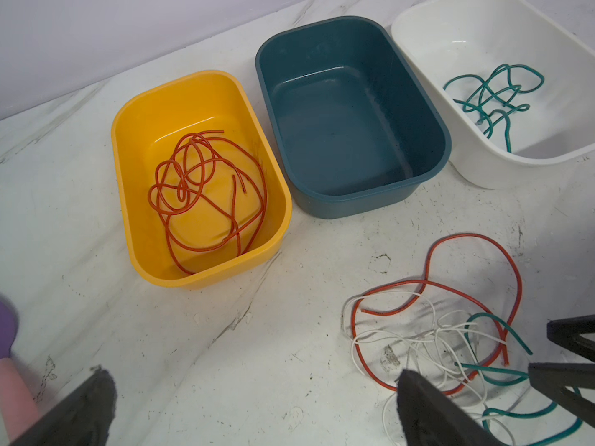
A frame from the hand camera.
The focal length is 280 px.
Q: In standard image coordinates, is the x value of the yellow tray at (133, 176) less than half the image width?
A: yes
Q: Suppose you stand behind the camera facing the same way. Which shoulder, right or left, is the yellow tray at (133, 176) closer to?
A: left
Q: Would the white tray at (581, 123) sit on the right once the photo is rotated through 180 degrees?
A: no
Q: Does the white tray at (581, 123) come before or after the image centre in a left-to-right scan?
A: after
